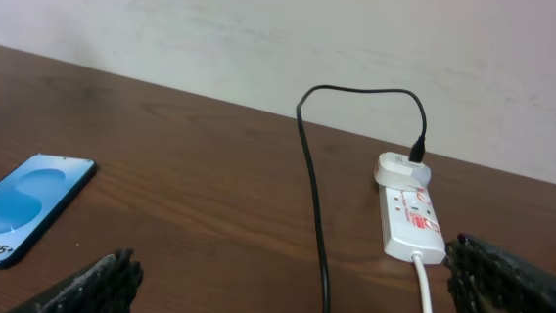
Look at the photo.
The camera depth at the pale wall at pixel (363, 29) is 21.0 inches.
Of the pair point (464, 70) and point (420, 217), the one farther out is point (464, 70).
The camera sees the strip at pixel (408, 207) at a depth of 15.3 inches.
Looking through the camera, point (341, 113) is about 23.9 inches away.
The image puts point (480, 232) at a depth of 16.4 inches.
The distance from the camera to point (210, 234) is 13.1 inches.
The distance from the camera to point (273, 234) is 13.7 inches.
In this image, the depth of point (58, 98) is roughly 20.9 inches.
